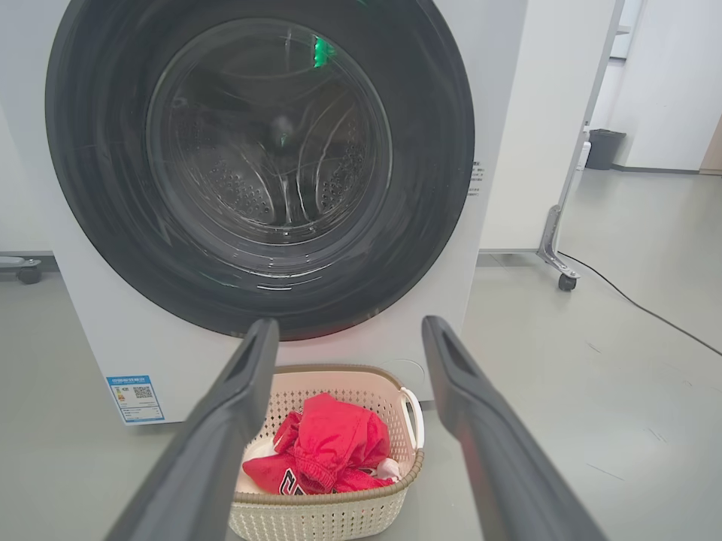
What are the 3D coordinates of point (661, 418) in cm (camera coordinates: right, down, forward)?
(64.8, 31.8, 78.1)

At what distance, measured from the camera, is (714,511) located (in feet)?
1.947

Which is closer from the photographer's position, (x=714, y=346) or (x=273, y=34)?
(x=273, y=34)

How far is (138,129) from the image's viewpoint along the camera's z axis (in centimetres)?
43.1

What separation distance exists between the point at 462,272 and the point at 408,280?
117 millimetres

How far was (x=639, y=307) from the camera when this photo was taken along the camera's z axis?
1.181 metres

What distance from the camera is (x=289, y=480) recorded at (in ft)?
1.537

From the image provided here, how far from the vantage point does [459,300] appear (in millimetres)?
589

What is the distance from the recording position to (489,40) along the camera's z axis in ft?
1.425

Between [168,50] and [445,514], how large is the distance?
741 millimetres

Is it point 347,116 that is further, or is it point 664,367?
point 664,367

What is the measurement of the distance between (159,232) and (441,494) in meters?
0.592

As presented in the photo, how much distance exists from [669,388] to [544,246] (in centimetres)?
58.3

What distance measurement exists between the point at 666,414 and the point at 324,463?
79.1 cm

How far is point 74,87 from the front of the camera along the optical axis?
37.2 cm

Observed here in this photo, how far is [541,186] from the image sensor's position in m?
1.216

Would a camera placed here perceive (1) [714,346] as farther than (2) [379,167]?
Yes

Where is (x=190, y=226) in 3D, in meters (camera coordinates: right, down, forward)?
(-0.230, -0.059, 0.492)

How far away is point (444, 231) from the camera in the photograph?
0.476 metres

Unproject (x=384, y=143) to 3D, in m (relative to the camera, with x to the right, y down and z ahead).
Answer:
(0.030, -0.159, 0.470)

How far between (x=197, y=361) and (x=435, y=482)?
449 millimetres
